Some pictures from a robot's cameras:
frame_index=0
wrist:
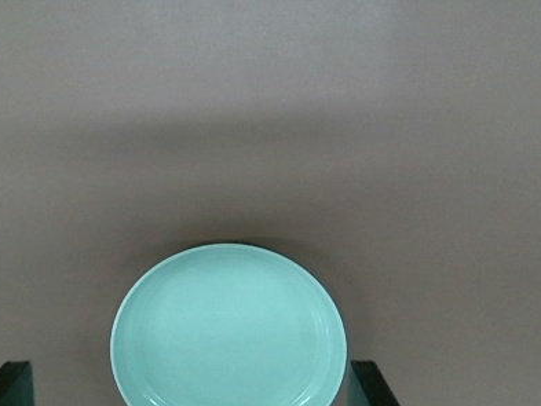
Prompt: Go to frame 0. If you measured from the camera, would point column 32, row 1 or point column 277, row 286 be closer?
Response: point column 32, row 1

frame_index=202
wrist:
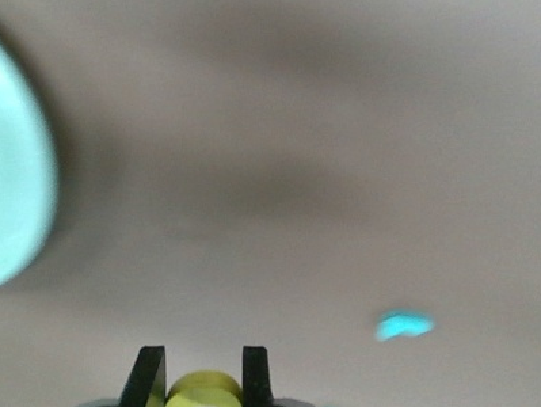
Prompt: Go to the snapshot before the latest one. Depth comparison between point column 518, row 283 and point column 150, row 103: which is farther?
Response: point column 518, row 283

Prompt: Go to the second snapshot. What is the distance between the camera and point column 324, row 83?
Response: 26.0 centimetres

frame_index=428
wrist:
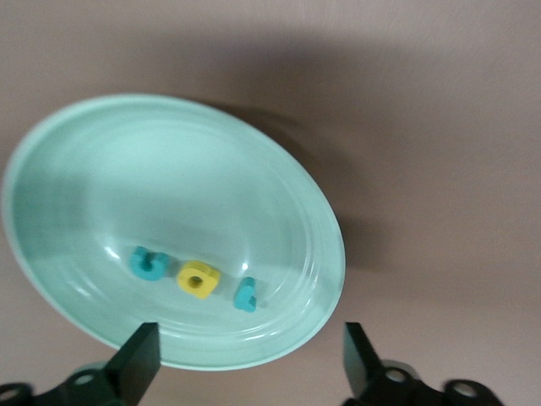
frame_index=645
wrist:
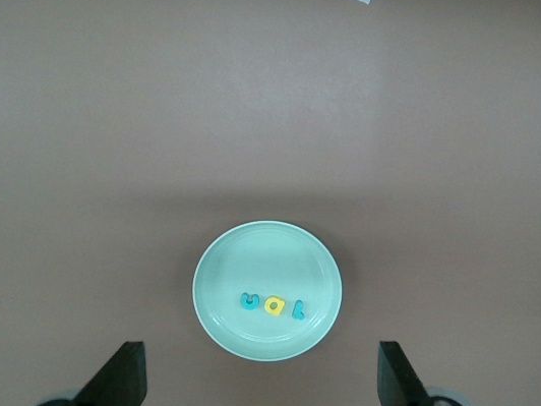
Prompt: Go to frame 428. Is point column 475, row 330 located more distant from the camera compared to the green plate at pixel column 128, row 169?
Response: yes

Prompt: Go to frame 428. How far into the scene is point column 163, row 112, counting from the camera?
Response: 16.2 centimetres

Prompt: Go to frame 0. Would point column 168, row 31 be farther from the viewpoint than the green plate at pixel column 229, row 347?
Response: no

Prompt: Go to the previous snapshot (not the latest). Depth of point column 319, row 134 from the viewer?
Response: 17.4 centimetres

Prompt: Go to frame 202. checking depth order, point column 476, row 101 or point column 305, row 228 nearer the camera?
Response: point column 476, row 101

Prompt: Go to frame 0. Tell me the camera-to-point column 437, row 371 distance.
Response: 50.0 centimetres

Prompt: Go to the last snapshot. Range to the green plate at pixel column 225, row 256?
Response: 53.6 centimetres

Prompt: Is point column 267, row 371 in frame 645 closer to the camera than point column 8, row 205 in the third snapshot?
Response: no

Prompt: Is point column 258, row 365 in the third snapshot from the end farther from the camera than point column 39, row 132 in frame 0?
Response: no

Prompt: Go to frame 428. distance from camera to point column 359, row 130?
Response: 17.1 centimetres

